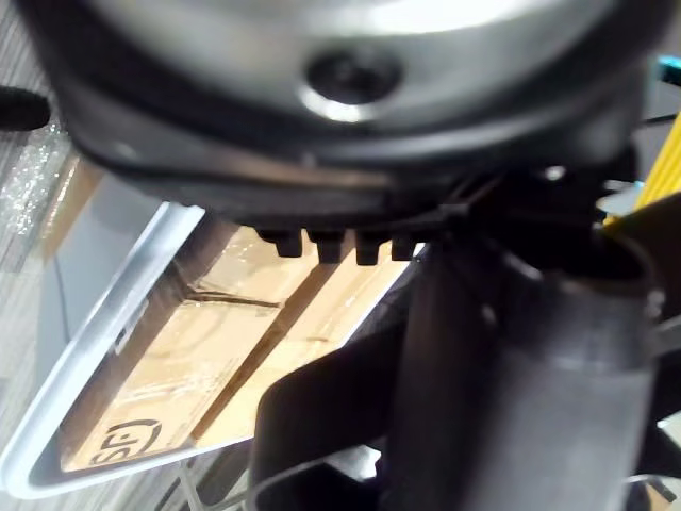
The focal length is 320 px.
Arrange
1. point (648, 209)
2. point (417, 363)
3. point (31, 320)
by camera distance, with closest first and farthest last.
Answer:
point (417, 363)
point (648, 209)
point (31, 320)

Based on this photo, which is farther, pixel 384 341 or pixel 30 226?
pixel 30 226

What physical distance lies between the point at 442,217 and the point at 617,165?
2.8 centimetres

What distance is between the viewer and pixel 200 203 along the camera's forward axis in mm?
63

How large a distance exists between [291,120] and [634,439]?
0.227ft

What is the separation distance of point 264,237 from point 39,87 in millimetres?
771

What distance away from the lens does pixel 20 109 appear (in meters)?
0.538

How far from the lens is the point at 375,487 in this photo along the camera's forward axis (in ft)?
0.365

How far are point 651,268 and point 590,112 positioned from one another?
0.077 feet

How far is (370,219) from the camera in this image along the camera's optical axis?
67 millimetres

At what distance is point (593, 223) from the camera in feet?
0.161

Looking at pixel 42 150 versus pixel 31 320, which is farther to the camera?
pixel 31 320

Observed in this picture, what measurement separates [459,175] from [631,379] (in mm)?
38

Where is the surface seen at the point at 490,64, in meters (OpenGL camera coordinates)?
(0.017, 0.026, -0.039)

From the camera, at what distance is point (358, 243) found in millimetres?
104

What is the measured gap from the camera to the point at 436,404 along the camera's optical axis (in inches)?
2.38

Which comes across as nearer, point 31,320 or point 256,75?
point 256,75

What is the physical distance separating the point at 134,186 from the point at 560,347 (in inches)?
2.99

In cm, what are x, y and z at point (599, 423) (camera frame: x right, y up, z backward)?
(3.7, -2.2, -4.7)

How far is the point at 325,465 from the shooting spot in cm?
11.0

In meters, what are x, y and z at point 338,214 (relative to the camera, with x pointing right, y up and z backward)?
(-0.003, 0.012, -0.065)

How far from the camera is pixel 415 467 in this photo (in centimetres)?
6.6

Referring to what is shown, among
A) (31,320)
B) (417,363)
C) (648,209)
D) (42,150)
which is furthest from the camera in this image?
(31,320)
